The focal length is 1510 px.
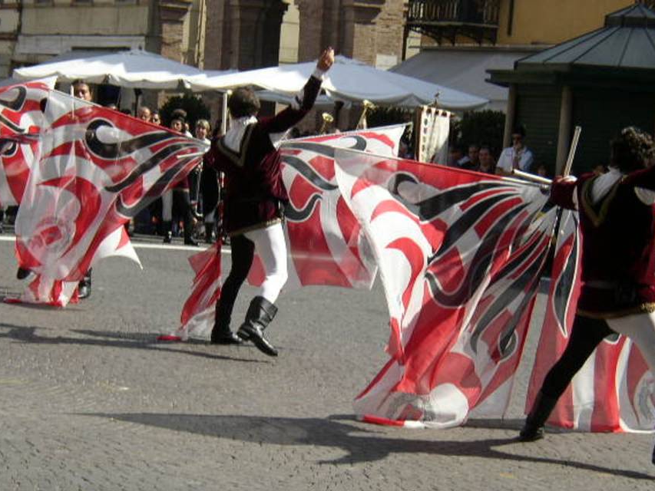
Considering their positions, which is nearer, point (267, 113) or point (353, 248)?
point (353, 248)

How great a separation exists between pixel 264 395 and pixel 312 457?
1617 mm

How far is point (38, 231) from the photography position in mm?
12614

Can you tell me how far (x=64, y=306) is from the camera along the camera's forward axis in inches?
495

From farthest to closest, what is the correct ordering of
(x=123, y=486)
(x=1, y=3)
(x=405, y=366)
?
1. (x=1, y=3)
2. (x=405, y=366)
3. (x=123, y=486)

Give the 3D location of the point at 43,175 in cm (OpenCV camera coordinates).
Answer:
(-239, -59, 1265)

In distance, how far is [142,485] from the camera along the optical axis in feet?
22.1

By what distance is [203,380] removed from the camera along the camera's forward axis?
953cm

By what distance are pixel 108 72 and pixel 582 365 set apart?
20.0 meters

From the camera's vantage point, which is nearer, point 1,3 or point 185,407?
point 185,407

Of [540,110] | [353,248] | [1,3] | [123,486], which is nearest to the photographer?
[123,486]

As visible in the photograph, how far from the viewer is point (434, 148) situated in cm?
2051

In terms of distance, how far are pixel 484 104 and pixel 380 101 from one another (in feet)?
7.01

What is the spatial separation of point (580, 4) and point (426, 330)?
25.9m

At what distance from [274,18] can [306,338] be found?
32.6 meters

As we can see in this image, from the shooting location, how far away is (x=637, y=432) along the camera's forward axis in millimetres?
8718

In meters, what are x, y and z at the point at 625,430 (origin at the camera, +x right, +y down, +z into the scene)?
(1.72, 1.07, 8.72)

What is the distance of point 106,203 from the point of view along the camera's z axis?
40.6 ft

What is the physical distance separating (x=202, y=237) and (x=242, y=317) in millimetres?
10344

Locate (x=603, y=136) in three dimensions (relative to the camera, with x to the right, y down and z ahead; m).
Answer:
(4.20, -1.66, 22.94)

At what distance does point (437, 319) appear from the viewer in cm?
855

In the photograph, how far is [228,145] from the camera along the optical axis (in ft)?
34.8

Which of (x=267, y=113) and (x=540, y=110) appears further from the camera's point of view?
(x=267, y=113)
